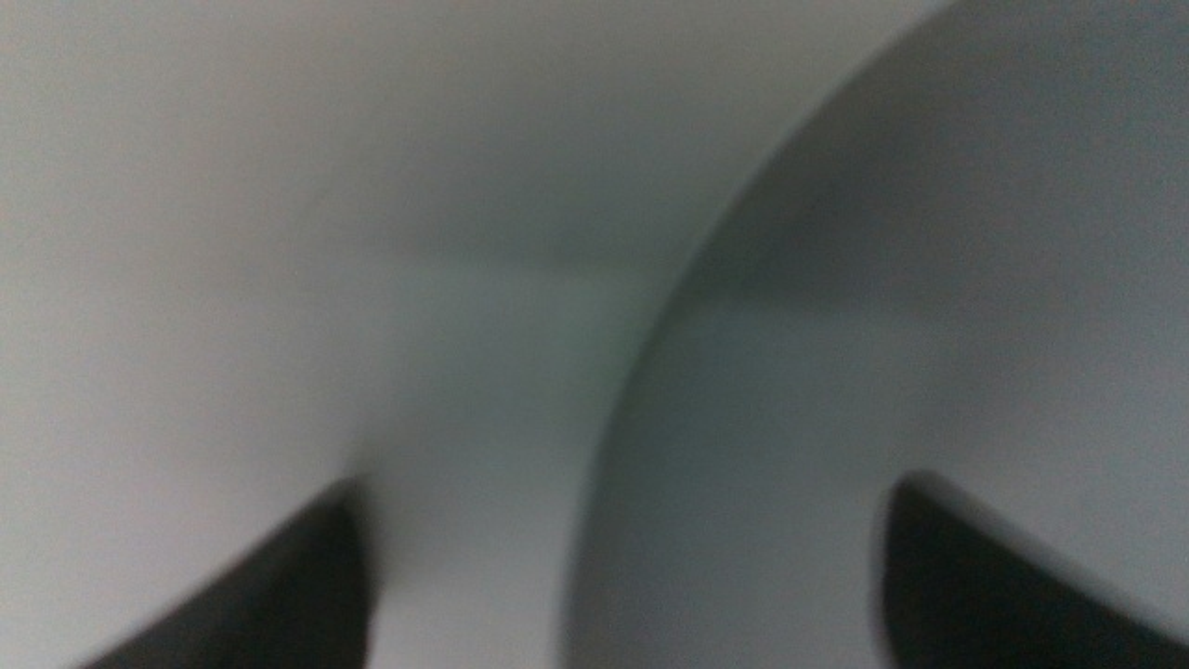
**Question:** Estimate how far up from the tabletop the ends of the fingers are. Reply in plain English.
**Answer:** I'd estimate 0.02 metres.

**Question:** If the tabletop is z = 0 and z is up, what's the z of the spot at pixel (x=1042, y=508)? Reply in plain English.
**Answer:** Its height is 0.00 metres.

